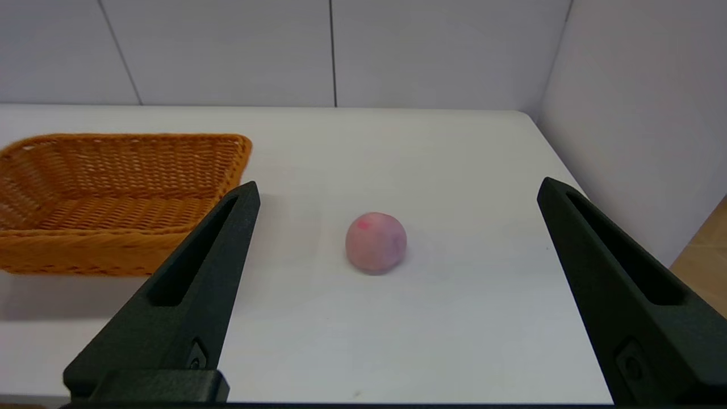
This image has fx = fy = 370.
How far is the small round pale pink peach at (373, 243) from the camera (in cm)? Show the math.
Actual size ≈ 5.8 cm
Edge pixels: (345, 243), (406, 243)
Size in pixels = 406 - 345 = 61 px
Depth = focal length · actual size / size in pixels = 370 · 5.8 / 61 = 35.2 cm
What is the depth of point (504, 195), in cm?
45.0
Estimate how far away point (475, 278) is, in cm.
34.4
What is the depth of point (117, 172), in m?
0.443
